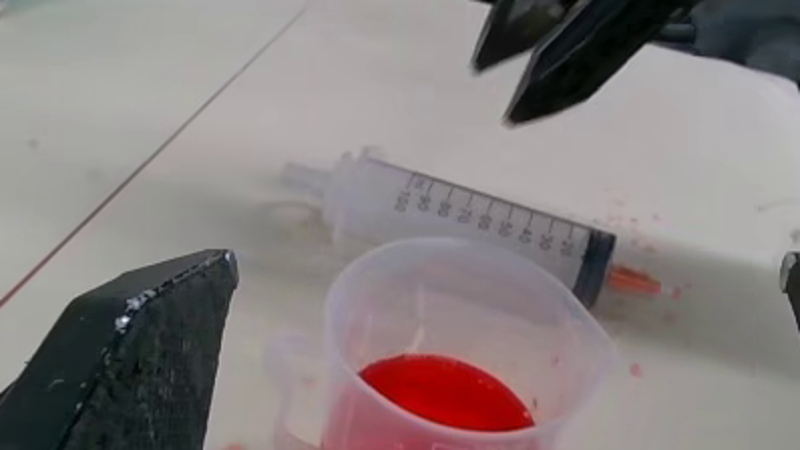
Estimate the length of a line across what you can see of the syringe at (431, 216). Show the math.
Real size: about 15.9 cm
Opposite edges: (284, 179), (611, 263)
Size in pixels = sqrt((611 - 284)^2 + (263 - 179)^2) = 338 px
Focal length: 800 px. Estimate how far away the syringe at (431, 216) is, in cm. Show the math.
Depth = focal length * real size / size in pixels = 800 * 15.9 / 338 = 37.6 cm
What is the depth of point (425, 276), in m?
0.248
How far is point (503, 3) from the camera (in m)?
0.326
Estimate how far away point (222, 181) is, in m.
0.374
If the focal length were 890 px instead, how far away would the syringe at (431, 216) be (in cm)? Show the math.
Depth = focal length * real size / size in pixels = 890 * 15.9 / 338 = 41.9 cm
